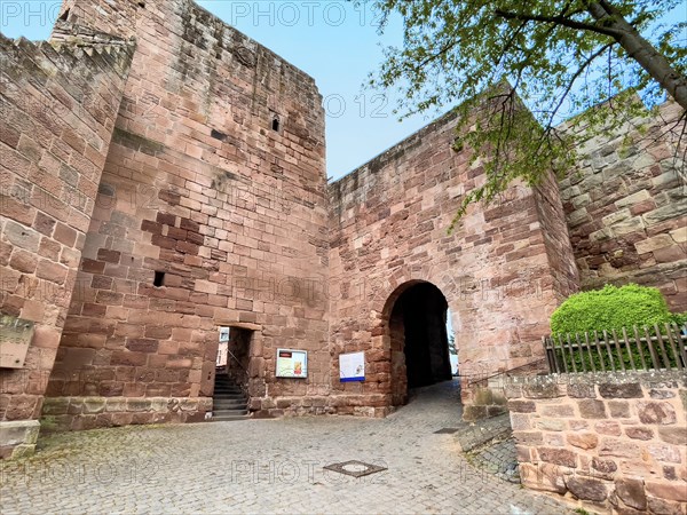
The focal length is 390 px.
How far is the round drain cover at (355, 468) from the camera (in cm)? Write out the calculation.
Endpoints: (341, 467), (368, 469)
Real size ≈ 28.8 cm
Size in the image = √((368 − 341)² + (469 − 467)²) = 27 px
Distance from the camera = focal length × real size ÷ size in the image = 390 × 28.8 ÷ 27 = 416.0 cm
